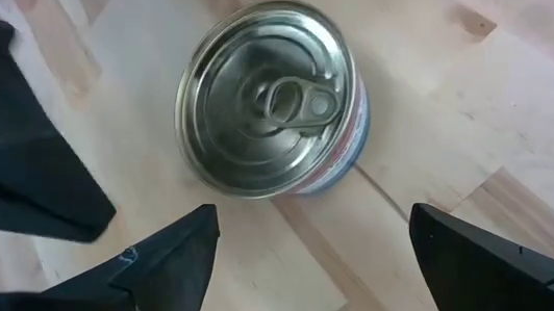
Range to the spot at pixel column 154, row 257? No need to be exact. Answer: 3 in
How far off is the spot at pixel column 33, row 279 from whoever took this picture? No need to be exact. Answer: 10 in
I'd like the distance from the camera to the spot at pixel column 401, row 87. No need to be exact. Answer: 6 in
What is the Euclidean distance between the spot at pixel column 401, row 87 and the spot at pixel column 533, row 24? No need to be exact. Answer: 2 in
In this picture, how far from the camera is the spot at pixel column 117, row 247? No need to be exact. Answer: 9 in
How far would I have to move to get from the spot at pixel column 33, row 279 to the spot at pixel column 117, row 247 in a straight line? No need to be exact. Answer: 4 in
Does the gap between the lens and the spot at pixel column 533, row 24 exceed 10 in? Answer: no
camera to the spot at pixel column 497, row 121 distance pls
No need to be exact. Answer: 5 in
